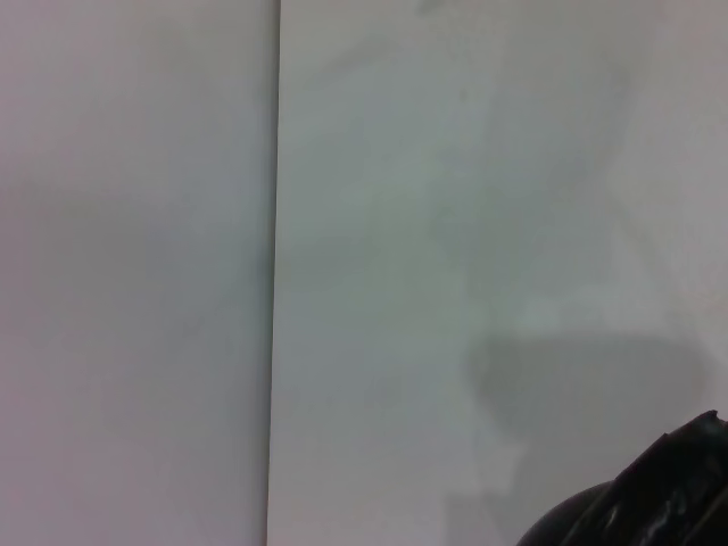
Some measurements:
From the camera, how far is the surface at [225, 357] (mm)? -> 428 mm
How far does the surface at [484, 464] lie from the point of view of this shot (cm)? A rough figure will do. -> 37 cm
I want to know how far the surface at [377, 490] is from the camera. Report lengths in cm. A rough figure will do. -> 40 cm
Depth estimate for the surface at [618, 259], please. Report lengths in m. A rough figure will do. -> 0.35 m
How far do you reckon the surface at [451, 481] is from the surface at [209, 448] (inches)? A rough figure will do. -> 6 in
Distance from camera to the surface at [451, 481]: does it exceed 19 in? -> No
